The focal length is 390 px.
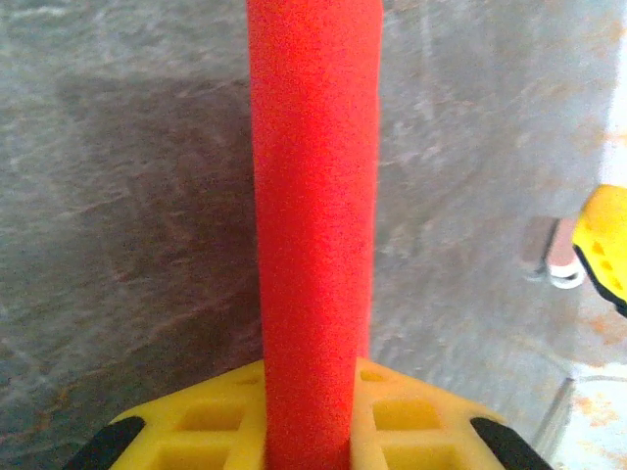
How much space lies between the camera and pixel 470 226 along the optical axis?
217 millimetres

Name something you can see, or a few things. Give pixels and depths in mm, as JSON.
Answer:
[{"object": "plane", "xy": [313, 196], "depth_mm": 46}]

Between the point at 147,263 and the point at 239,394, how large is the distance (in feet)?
0.117

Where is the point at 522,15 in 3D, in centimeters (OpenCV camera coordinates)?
(12.8, -13.2, 22.9)

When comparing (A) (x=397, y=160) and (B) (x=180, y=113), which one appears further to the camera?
(A) (x=397, y=160)

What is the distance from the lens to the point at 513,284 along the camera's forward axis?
0.295 m

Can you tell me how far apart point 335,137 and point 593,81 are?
0.489 meters

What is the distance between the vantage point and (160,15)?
0.080 meters

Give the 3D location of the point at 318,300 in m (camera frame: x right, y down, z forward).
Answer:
(0.001, 0.008, 0.049)

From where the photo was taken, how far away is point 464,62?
0.183m

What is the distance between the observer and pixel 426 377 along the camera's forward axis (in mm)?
204

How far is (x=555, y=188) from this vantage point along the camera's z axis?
0.352 meters

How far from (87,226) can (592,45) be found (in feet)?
1.562

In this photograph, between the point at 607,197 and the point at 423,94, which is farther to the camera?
the point at 607,197

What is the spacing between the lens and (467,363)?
24.7 cm

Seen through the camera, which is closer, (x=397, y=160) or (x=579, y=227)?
(x=397, y=160)

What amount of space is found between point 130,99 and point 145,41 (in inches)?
0.49

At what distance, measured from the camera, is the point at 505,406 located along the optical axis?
331 mm
